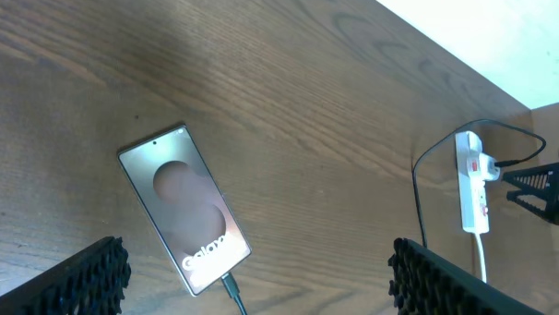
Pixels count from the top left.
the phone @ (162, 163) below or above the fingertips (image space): above
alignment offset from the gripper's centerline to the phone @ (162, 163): left by 10.6 centimeters, down by 7.6 centimeters
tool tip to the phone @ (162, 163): 23.7 centimeters
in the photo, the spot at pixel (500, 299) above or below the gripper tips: below
